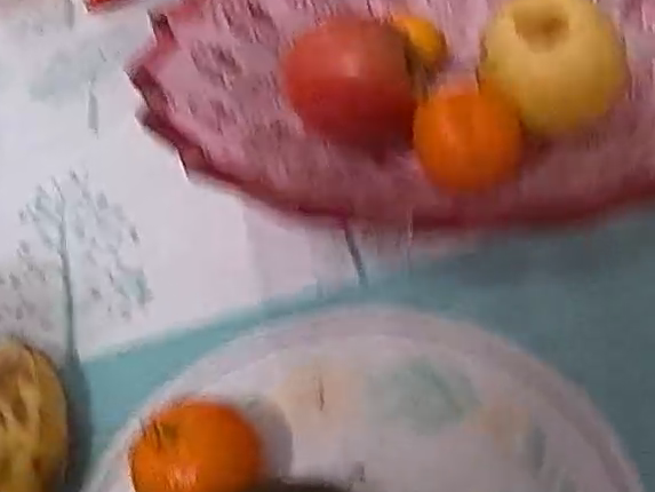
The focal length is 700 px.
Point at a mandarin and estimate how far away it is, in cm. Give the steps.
Location: (196, 458)
Opposite edges: (131, 484), (254, 423)
Size in the image = sqrt((254 - 131)**2 + (484 - 423)**2) = 137 px
Real size ~ 4.4 cm
Distance = focal length * real size / size in the image = 700 * 4.4 / 137 = 22.5 cm
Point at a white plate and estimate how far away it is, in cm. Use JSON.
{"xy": [570, 469], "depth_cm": 21.5}
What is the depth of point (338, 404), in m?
0.252
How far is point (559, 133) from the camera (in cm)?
26.7
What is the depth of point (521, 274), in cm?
26.2
